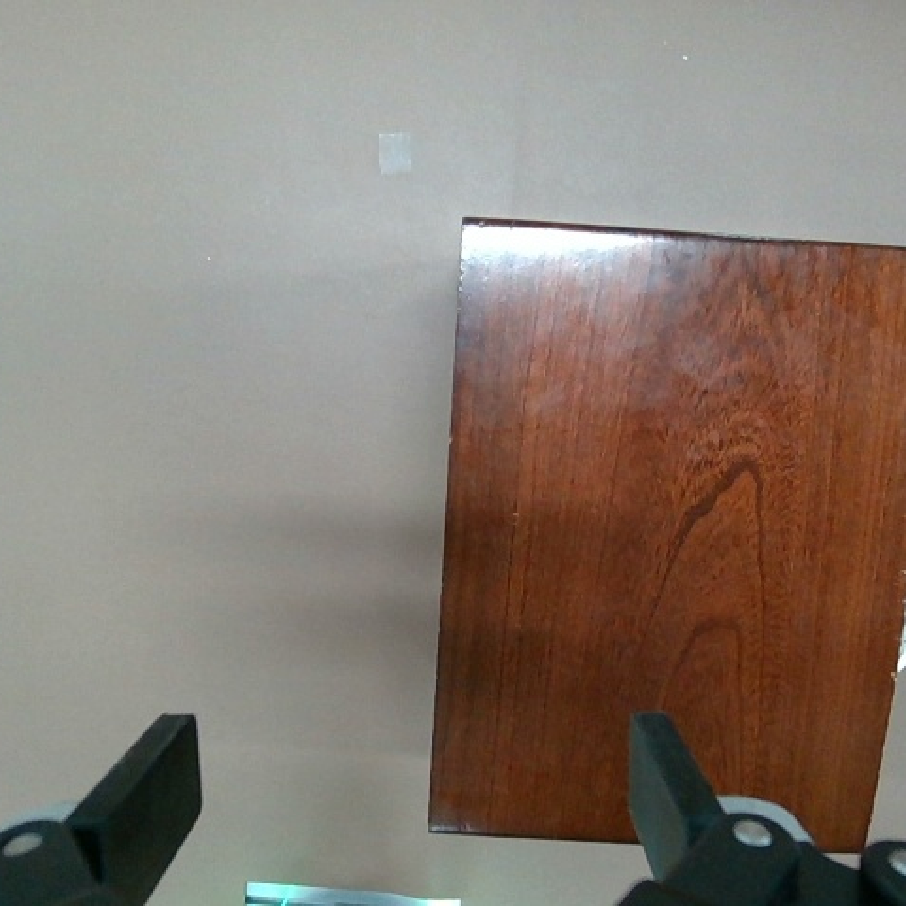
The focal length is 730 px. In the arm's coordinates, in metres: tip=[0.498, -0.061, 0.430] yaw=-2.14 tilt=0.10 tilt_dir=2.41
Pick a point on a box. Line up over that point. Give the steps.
Box: at (680, 548)
Where the gripper would land: (448, 497)
Error right in the image ~ 0.124 m
Error up in the image ~ -0.030 m
Image right, in the arm's axes = (cos(yaw), sin(yaw)) = (cos(-2.14), sin(-2.14)) = (-0.539, -0.842)
Image up, in the arm's axes = (-sin(yaw), cos(yaw)) = (0.842, -0.539)
Move = error right * image right + error up * image up = 0.124 * (-0.539, -0.842) + (-0.030) * (0.842, -0.539) = (-0.092, -0.088) m
Goal = tip + move = (0.498, -0.061) + (-0.092, -0.088) = (0.406, -0.149) m
Distance to move = sqrt((-0.092)**2 + (-0.088)**2) = 0.127 m
Lined up before the move (within 0.02 m)? 0.127 >= 0.02, so no
